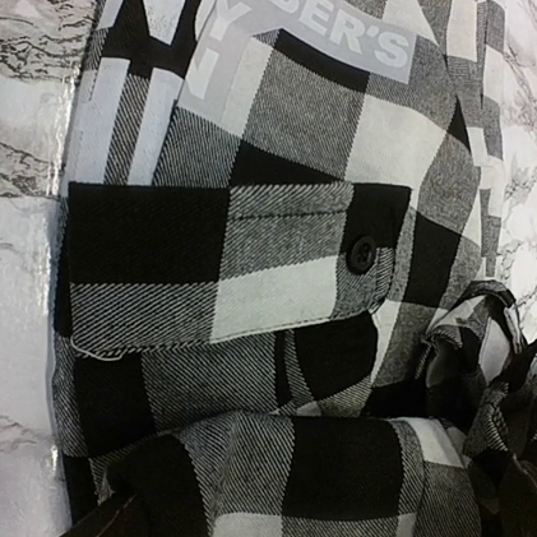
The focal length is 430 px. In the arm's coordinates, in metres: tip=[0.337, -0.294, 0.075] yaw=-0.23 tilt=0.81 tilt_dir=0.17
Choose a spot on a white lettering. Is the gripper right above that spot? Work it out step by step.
White lettering: pixel (318, 7)
Going straight down, the gripper lands at: (283, 460)
Offset right in the image ≈ 0.042 m
Offset up in the image ≈ 0.141 m
Image right, in the arm's axes = (cos(yaw), sin(yaw)) = (cos(-0.23), sin(-0.23)) = (0.974, -0.228)
Image up, in the arm's axes = (-sin(yaw), cos(yaw)) = (0.228, 0.974)
Move = offset right × image right + offset up × image up = 0.042 × (0.974, -0.228) + 0.141 × (0.228, 0.974) = (0.073, 0.128) m
Goal = tip + move = (0.337, -0.294) + (0.073, 0.128) = (0.410, -0.166) m
Length of the move = √(0.073² + 0.128²) = 0.147 m
Lined up (within 0.02 m)? 0.147 ≥ 0.02, so no
